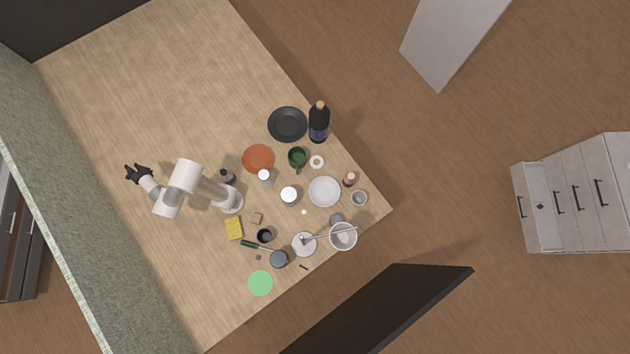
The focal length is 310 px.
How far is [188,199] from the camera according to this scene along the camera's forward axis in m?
1.40

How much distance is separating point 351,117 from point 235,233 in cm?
140.4

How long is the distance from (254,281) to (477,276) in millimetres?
1581

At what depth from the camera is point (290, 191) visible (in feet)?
4.29

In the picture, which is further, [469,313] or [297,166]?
[469,313]

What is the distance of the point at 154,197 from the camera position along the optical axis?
42.62 inches

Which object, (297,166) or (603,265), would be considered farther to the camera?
(603,265)

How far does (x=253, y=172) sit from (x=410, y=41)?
5.534 ft

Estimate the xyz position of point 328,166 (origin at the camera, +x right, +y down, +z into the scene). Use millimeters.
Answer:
(60, -47, 1452)

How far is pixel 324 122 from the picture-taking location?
125.7 centimetres

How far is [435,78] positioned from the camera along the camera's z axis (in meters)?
2.36

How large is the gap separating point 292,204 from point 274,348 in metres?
1.18

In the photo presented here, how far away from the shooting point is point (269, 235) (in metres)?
1.36

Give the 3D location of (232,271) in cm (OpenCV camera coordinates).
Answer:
(-34.9, 40.0, 132.8)

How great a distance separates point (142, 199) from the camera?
1.40m

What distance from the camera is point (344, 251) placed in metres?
2.14

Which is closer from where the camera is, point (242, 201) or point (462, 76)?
point (242, 201)
